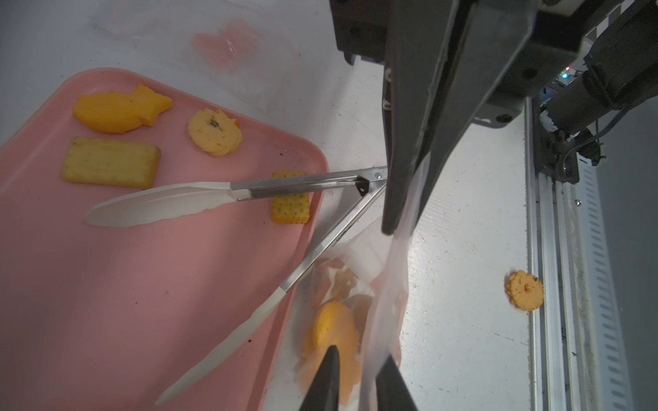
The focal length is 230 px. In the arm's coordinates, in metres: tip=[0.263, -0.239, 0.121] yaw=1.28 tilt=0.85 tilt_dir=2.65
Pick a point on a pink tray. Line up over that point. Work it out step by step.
Pink tray: at (142, 302)
Where the gripper would land: (349, 351)
Error right in the image ≈ -0.132 m
Error up in the image ≈ 0.022 m
Image right, in the arm's axes = (cos(yaw), sin(yaw)) = (cos(1.28), sin(1.28)) = (0.287, 0.958)
Image up, in the arm's axes = (-sin(yaw), cos(yaw)) = (-0.958, 0.287)
Move = error right · image right + error up · image up = -0.132 · (0.287, 0.958) + 0.022 · (-0.958, 0.287) = (-0.059, -0.120) m
New position = tip + move = (0.263, -0.239) + (-0.059, -0.120) = (0.204, -0.359) m
Length of the move = √((-0.059)² + (-0.120)²) = 0.134 m
Lined up already (within 0.02 m)? 0.134 ≥ 0.02, so no
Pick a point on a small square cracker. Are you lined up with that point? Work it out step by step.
Small square cracker: at (290, 211)
Where the gripper would land: (349, 351)
Error right in the image ≈ -0.031 m
Error up in the image ≈ 0.094 m
Image right, in the arm's axes = (cos(yaw), sin(yaw)) = (cos(1.28), sin(1.28)) = (0.287, 0.958)
Image up, in the arm's axes = (-sin(yaw), cos(yaw)) = (-0.958, 0.287)
Move = error right · image right + error up · image up = -0.031 · (0.287, 0.958) + 0.094 · (-0.958, 0.287) = (-0.099, -0.003) m
New position = tip + move = (0.263, -0.239) + (-0.099, -0.003) = (0.164, -0.242) m
Length of the move = √((-0.099)² + (-0.003)²) = 0.099 m
Lined up (within 0.02 m)? 0.099 ≥ 0.02, so no
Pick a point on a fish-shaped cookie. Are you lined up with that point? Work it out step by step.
Fish-shaped cookie: at (120, 111)
Where the gripper would land: (349, 351)
Error right in the image ≈ -0.174 m
Error up in the image ≈ 0.161 m
Image right, in the arm's axes = (cos(yaw), sin(yaw)) = (cos(1.28), sin(1.28)) = (0.287, 0.958)
Image up, in the arm's axes = (-sin(yaw), cos(yaw)) = (-0.958, 0.287)
Move = error right · image right + error up · image up = -0.174 · (0.287, 0.958) + 0.161 · (-0.958, 0.287) = (-0.204, -0.120) m
New position = tip + move = (0.263, -0.239) + (-0.204, -0.120) = (0.059, -0.359) m
Length of the move = √((-0.204)² + (-0.120)²) = 0.237 m
Lined up (within 0.02 m)? 0.237 ≥ 0.02, so no
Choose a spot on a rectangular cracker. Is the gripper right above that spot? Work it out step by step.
Rectangular cracker: at (110, 162)
Where the gripper would land: (349, 351)
Error right in the image ≈ -0.174 m
Error up in the image ≈ 0.120 m
Image right, in the arm's axes = (cos(yaw), sin(yaw)) = (cos(1.28), sin(1.28)) = (0.287, 0.958)
Image up, in the arm's axes = (-sin(yaw), cos(yaw)) = (-0.958, 0.287)
Move = error right · image right + error up · image up = -0.174 · (0.287, 0.958) + 0.120 · (-0.958, 0.287) = (-0.165, -0.132) m
New position = tip + move = (0.263, -0.239) + (-0.165, -0.132) = (0.098, -0.371) m
Length of the move = √((-0.165)² + (-0.132)²) = 0.211 m
Lined up (within 0.02 m)? 0.211 ≥ 0.02, so no
